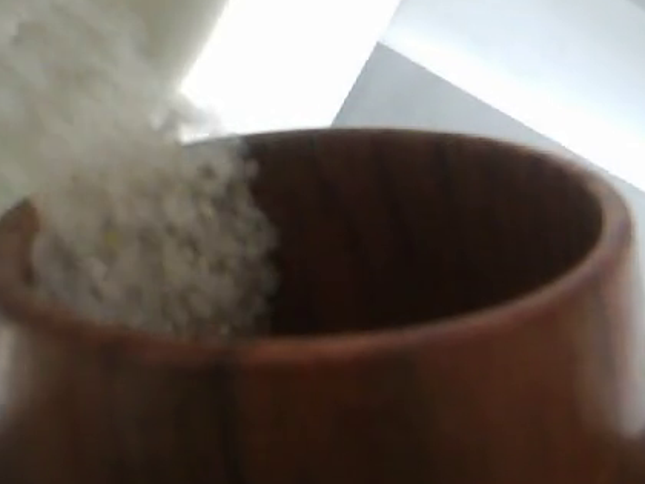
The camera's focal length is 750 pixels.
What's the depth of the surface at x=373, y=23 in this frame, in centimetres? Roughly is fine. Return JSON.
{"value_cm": 37}
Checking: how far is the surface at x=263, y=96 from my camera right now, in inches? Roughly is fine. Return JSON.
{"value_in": 12}
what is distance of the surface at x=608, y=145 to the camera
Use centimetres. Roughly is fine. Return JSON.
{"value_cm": 37}
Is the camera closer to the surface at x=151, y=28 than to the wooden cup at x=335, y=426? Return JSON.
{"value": false}
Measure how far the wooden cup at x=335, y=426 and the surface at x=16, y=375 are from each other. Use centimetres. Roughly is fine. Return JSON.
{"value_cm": 3}
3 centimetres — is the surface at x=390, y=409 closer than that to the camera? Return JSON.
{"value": false}
